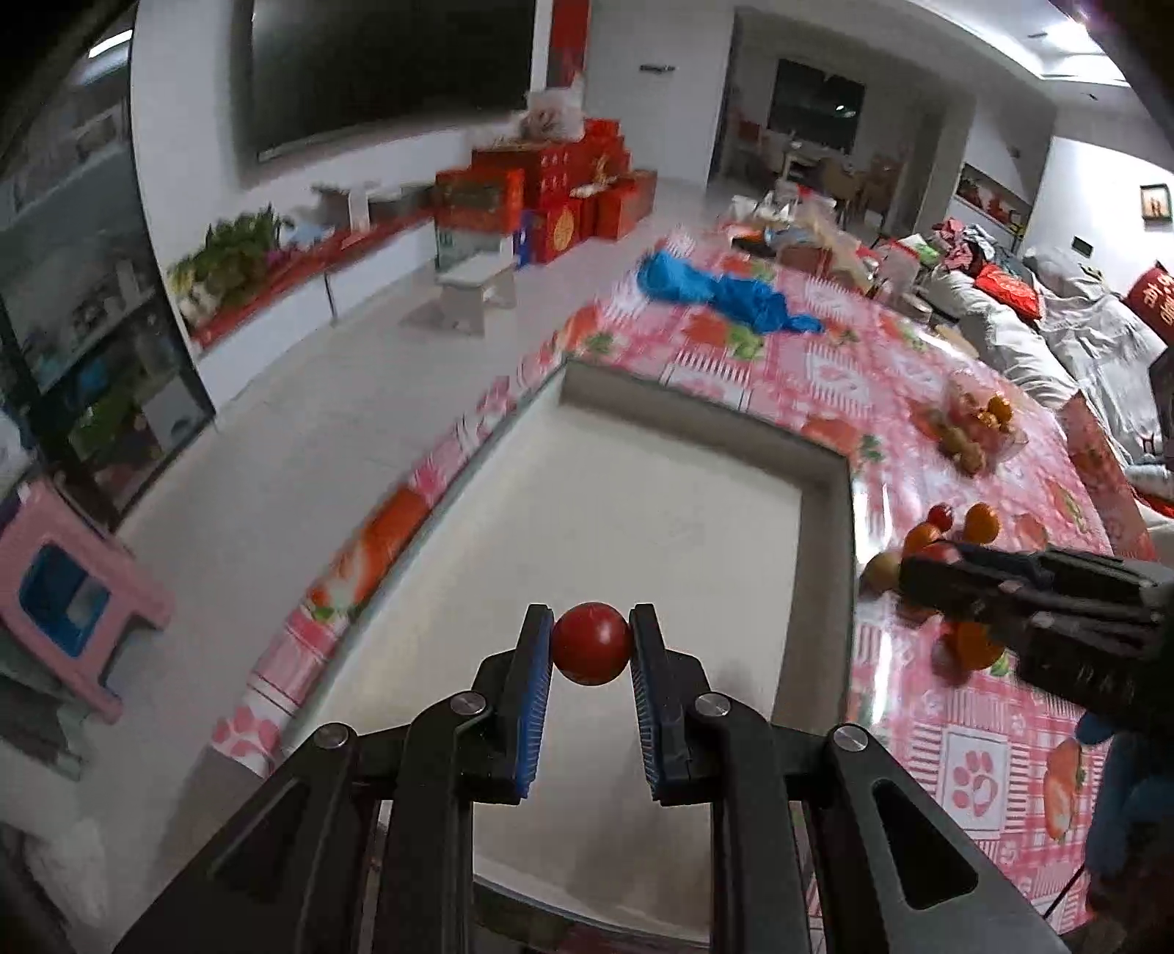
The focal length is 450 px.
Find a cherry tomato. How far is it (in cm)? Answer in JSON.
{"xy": [593, 637], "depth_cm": 11.0}
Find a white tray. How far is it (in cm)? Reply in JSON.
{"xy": [625, 492], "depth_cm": 27.6}
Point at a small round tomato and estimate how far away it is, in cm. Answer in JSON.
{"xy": [939, 514], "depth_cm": 27.2}
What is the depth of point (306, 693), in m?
0.162
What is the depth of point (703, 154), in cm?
335.5
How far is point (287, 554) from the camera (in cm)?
83.8
